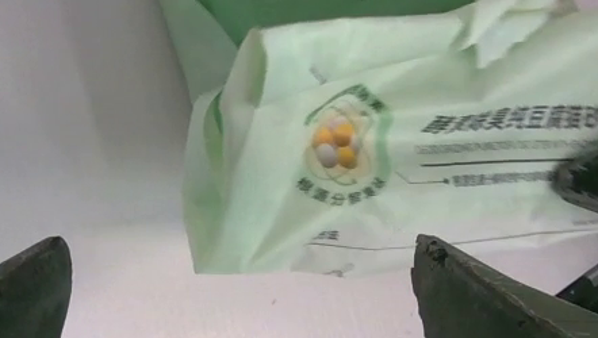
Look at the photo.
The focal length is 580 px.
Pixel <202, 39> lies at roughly 22.4 centimetres from the camera.
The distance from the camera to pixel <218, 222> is 18.3 centimetres.
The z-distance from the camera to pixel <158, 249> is 23.2 centimetres.
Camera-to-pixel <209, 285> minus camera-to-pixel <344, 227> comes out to 3.3 centimetres.
